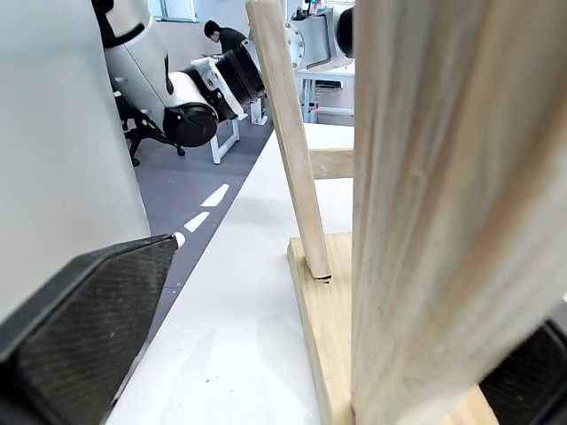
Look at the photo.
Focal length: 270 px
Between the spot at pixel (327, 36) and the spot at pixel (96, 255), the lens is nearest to the spot at pixel (96, 255).
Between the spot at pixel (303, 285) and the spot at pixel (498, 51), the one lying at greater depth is the spot at pixel (303, 285).
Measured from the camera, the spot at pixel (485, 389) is 6.8 cm away.
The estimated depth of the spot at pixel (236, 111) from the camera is 34.6 cm.
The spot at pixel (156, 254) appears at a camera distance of 8.4 cm.
